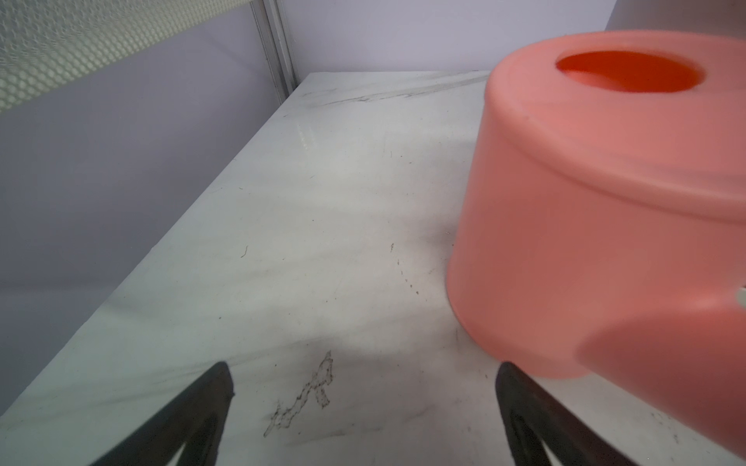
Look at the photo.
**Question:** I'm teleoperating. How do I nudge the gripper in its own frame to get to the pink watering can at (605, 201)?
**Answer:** 5.5 centimetres right, 6.6 centimetres up, 0.6 centimetres back

